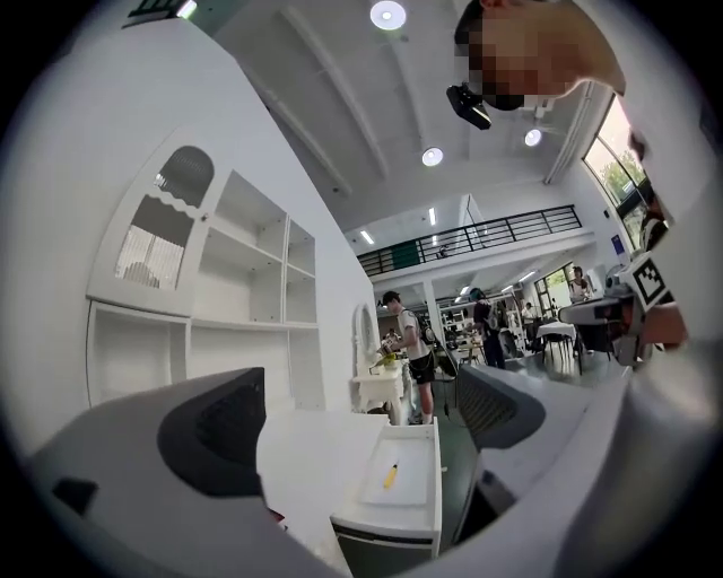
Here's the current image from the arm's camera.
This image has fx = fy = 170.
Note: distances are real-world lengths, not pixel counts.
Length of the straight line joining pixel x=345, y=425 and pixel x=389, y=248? 4.68 m
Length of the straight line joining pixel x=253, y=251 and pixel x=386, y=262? 4.46 m
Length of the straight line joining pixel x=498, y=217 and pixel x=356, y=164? 4.58 m
